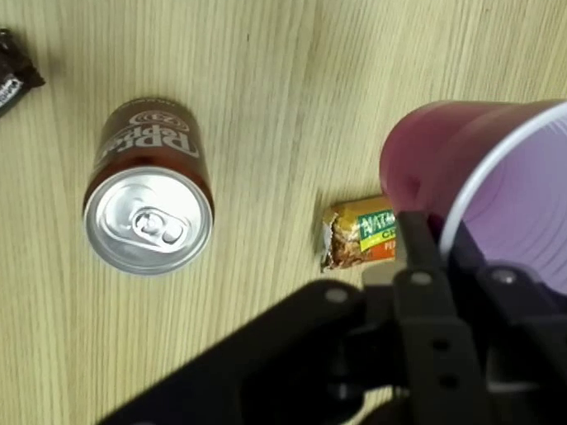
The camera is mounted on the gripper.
Which is nearer in depth, the Dr Pepper can near <150, 186> or the granola bar near <360, 231>? Tell me briefly. the Dr Pepper can
I want the depth gap: how far behind the surface at <153, 123> is the surface at <271, 280>? Tell me briefly. Around 4.5 inches, I think.
Given the surface at <237, 408> and the surface at <508, 17>, return the one closer to the camera. Tell me briefly. Going with the surface at <237, 408>.
how far behind the surface at <522, 280>, depth-wise, is the surface at <174, 80>? Tell me briefly. About 8.9 inches.
Find the distance between the surface at <515, 116> and the camera. Tell me briefly. 6.2 inches, roughly.
What's the straight distance from the Dr Pepper can near <150, 186> over to the granola bar near <360, 231>? Tell me briefly. Close to 6.7 inches.
